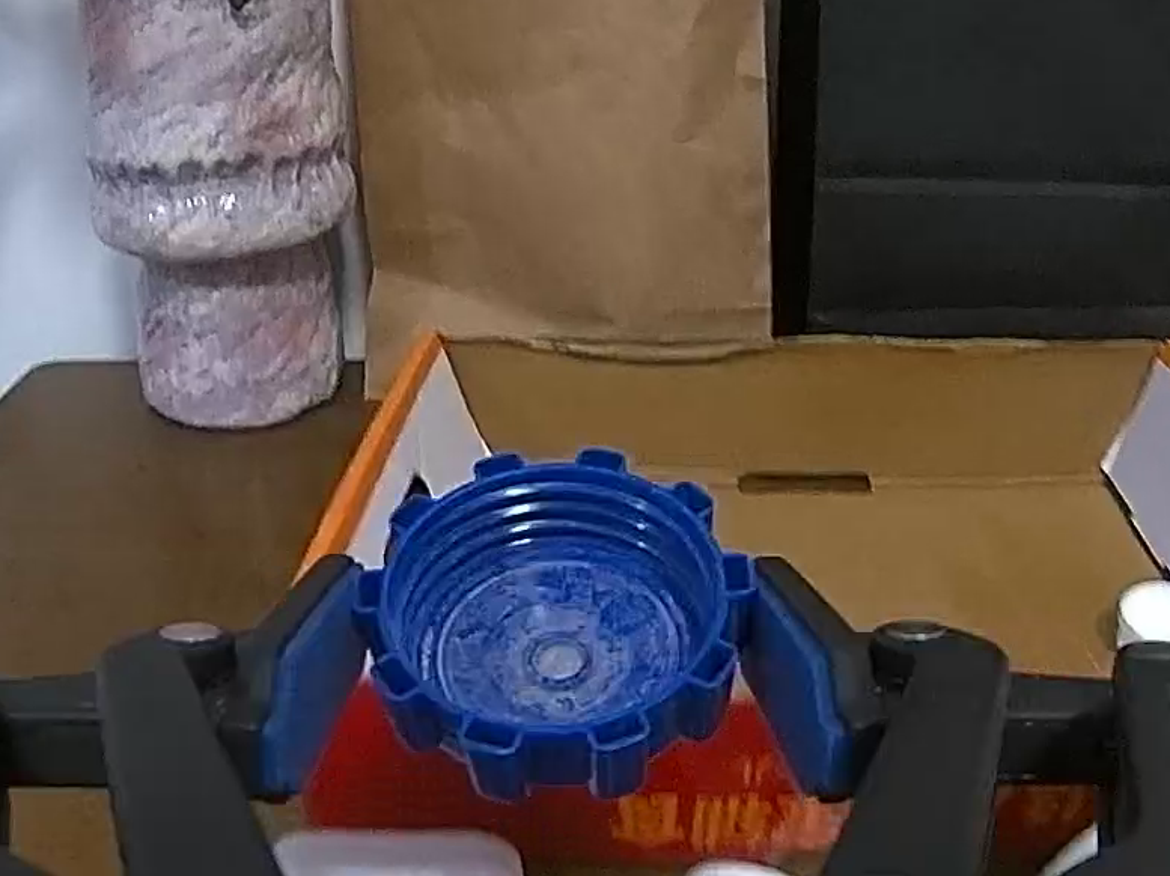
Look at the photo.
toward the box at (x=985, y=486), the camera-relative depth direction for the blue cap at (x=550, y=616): farther
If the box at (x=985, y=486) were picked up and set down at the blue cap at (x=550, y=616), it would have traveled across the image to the left.
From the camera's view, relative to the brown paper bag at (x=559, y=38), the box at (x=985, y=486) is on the right.
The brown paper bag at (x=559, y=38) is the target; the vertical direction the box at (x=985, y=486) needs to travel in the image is up.
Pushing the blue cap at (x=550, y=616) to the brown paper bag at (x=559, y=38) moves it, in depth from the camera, farther
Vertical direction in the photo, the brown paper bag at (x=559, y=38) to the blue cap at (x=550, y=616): down.
